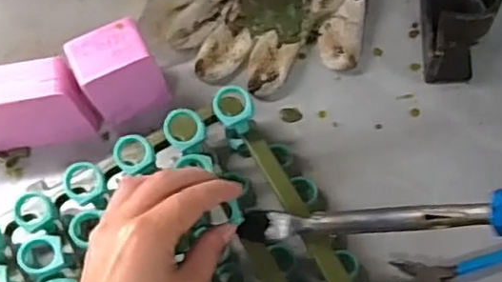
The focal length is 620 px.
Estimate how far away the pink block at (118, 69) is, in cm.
45.9
